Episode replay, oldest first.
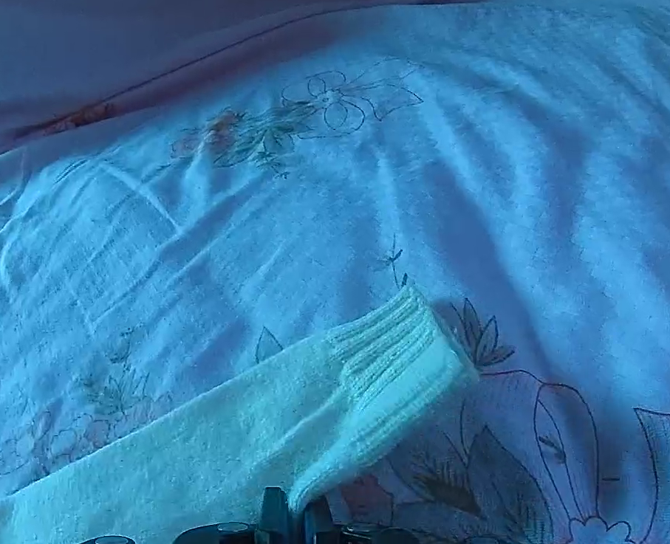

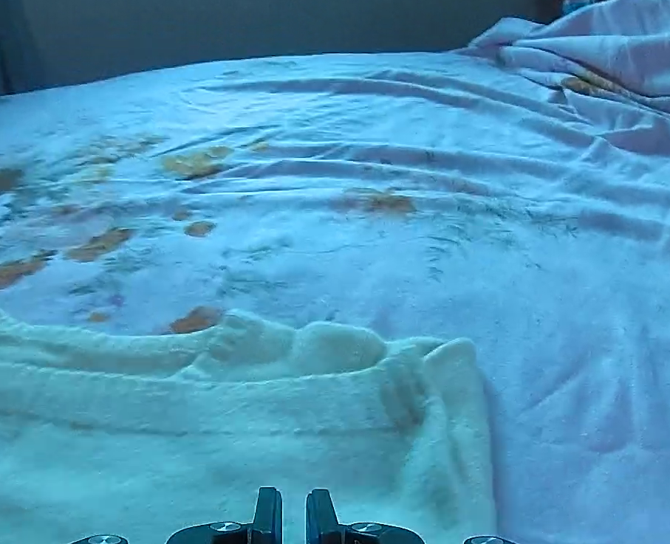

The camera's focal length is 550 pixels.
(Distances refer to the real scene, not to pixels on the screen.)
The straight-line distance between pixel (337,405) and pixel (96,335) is 0.140 metres.
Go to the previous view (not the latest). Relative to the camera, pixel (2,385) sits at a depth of 0.239 metres.
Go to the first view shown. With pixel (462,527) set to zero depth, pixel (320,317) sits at 0.078 metres.
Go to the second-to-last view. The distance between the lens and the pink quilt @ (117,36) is 0.471 metres.
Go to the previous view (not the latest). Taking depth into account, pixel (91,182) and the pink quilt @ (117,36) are 0.193 metres apart.
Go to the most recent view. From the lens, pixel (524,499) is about 0.176 metres away.
